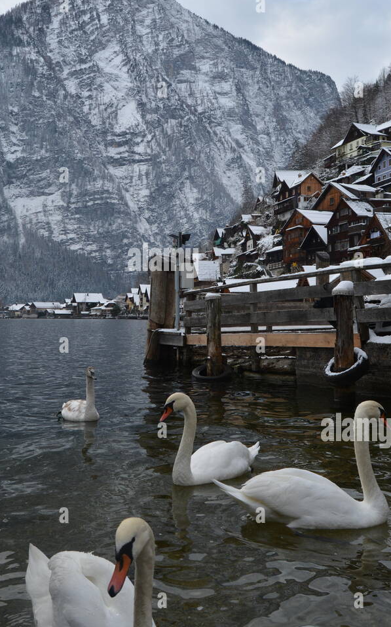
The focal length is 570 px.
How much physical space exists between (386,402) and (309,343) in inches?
112

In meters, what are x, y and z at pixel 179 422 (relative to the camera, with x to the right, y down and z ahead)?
(-0.34, 2.33, 12.22)

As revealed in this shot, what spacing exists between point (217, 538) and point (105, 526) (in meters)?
1.22

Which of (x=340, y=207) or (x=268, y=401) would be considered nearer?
(x=268, y=401)

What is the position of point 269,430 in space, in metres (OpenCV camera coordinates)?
(1.37, 2.18, 10.77)

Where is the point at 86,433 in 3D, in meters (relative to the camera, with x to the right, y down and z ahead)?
(-2.17, 2.39, 11.29)

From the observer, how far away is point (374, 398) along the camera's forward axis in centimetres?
1234

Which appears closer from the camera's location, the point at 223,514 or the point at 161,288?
the point at 223,514

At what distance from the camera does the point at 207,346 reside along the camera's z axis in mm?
17619

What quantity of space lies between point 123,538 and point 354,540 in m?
3.29

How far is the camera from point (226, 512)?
6.62m

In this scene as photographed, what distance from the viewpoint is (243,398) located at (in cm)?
1463

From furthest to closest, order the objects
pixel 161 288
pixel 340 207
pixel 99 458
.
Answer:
pixel 340 207
pixel 161 288
pixel 99 458

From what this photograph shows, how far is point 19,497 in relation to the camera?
282 inches

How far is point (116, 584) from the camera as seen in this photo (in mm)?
2992

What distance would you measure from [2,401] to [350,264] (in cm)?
1002

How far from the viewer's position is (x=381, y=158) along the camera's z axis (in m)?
62.9

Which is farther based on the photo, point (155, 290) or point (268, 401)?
point (155, 290)

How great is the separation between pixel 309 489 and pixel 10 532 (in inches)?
123

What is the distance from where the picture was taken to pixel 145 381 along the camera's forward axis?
19745mm

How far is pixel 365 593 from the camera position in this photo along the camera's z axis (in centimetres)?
465

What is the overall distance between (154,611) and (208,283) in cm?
7178

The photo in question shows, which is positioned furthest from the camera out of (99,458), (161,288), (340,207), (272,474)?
(340,207)
